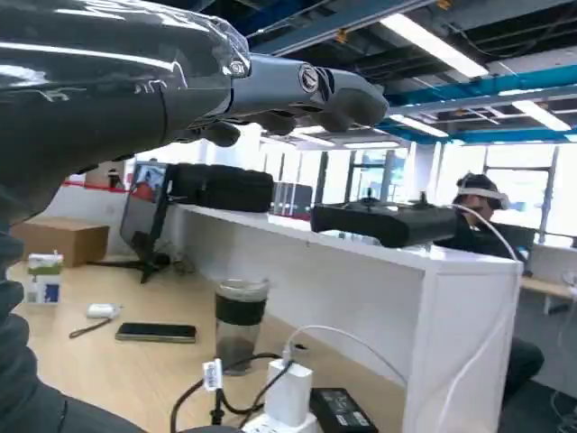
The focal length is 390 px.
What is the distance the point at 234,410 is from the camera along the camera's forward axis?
0.511 meters

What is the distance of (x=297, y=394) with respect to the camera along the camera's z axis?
1.493 feet

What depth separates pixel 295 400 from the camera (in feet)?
1.493

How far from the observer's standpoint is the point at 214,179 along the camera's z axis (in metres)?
0.939

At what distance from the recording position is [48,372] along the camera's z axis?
60.6 centimetres
